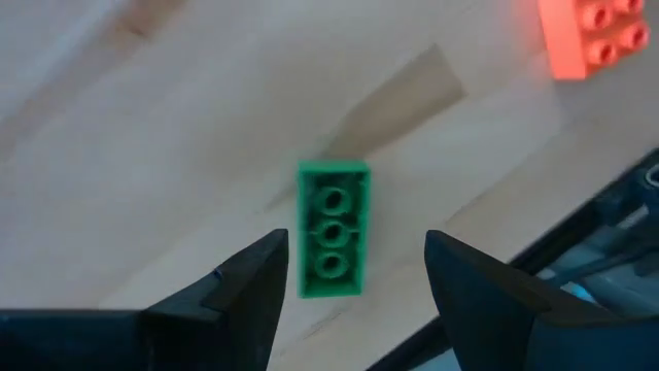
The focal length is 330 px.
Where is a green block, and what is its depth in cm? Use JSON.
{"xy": [333, 180], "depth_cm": 14.8}
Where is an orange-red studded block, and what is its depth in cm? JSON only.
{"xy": [595, 29], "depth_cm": 14.5}
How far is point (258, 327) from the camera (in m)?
0.07
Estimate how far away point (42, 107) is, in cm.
14.1
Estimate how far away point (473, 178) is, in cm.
18.5
